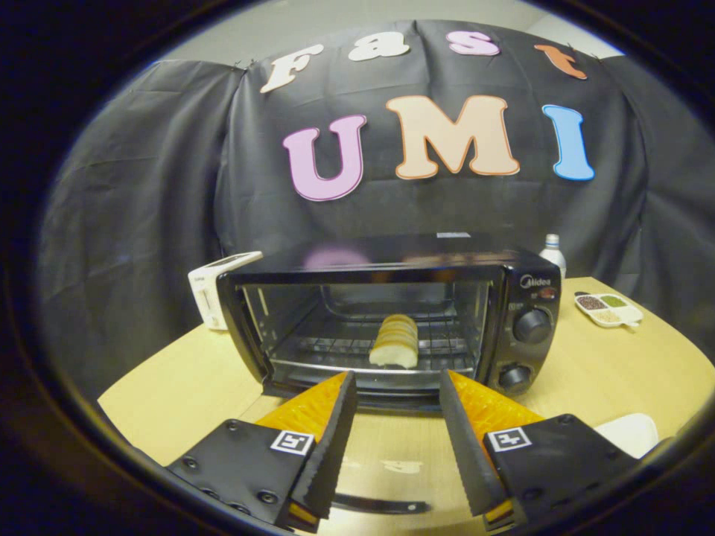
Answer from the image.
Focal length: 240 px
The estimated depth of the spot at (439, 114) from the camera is 0.505 m.
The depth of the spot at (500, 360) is 0.181 m.
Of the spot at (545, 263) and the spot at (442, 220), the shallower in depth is the spot at (545, 263).
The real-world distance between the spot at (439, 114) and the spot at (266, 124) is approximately 0.598 m.
